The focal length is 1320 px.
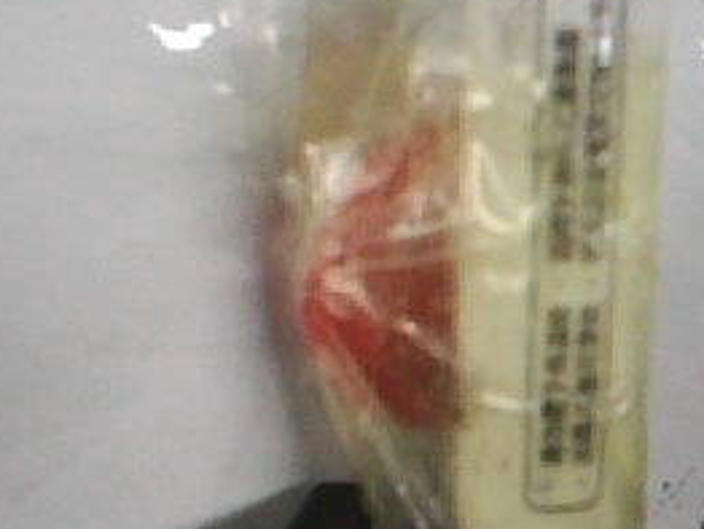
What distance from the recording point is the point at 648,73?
0.329 ft

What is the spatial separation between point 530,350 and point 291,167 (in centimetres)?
2.5

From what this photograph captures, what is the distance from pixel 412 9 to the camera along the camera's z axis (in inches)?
4.11

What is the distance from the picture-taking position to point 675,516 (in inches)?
5.50

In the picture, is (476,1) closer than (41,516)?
Yes

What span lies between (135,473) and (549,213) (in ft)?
0.143

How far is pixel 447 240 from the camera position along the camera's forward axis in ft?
0.332

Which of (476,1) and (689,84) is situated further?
(689,84)

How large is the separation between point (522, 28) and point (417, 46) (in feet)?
0.048

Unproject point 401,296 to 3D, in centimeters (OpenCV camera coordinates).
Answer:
(0.4, 0.3, 10.5)

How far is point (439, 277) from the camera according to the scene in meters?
0.103

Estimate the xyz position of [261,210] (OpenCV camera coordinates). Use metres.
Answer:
(-0.007, -0.004, 0.109)

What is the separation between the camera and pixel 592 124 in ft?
0.300

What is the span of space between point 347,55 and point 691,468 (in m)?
0.062

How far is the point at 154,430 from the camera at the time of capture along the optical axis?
11.4 cm

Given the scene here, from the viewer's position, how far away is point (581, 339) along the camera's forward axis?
0.317ft

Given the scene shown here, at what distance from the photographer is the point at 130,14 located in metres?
0.100

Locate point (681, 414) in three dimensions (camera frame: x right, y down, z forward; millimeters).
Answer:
(34, 16, 134)
